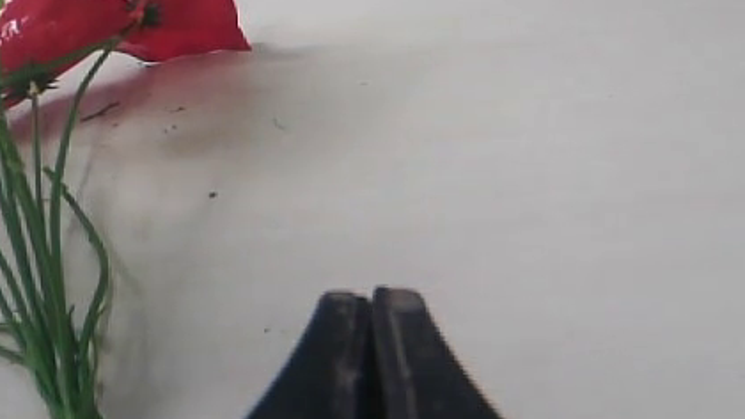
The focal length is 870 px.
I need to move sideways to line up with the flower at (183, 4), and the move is 10.1 cm left.
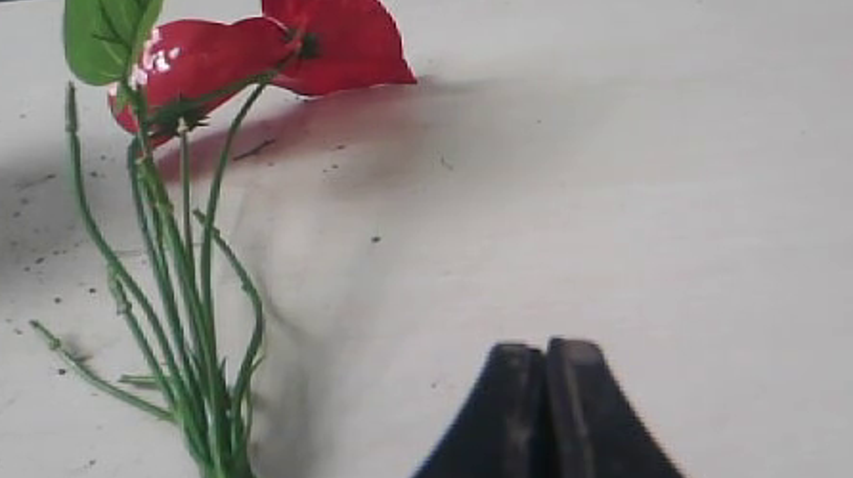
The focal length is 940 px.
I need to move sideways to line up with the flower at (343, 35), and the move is 10.1 cm left.
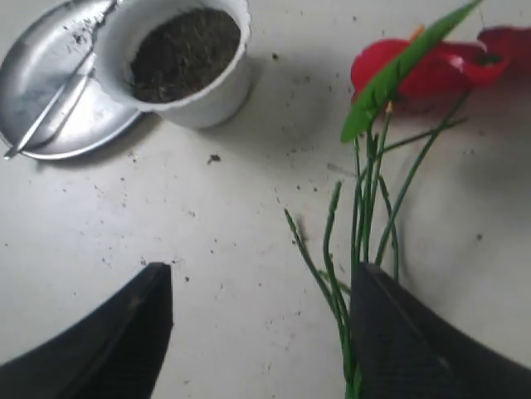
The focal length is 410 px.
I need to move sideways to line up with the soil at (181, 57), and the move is 6.5 cm left.
